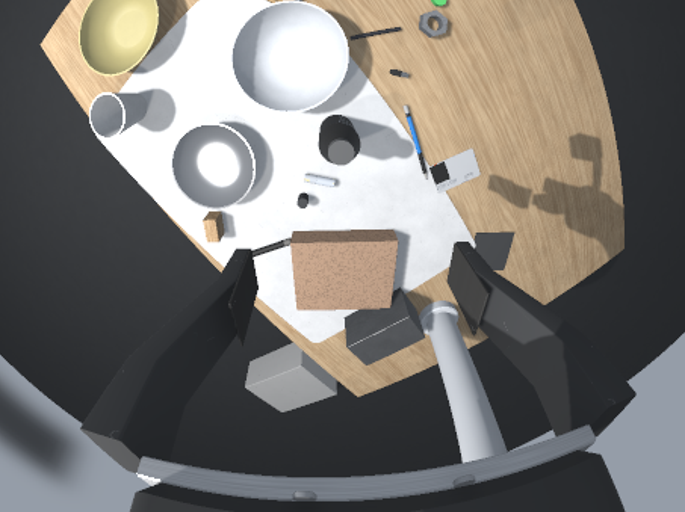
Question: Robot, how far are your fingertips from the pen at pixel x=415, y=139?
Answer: ~402 millimeters

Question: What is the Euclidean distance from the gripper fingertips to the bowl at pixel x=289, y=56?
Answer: ~404 millimeters

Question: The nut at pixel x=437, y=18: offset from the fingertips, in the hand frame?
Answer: 155 millimeters right / 185 millimeters up / 379 millimeters forward

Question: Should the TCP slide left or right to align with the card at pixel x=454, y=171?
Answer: Right

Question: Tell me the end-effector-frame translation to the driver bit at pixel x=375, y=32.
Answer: 60 millimeters right / 153 millimeters up / 383 millimeters forward

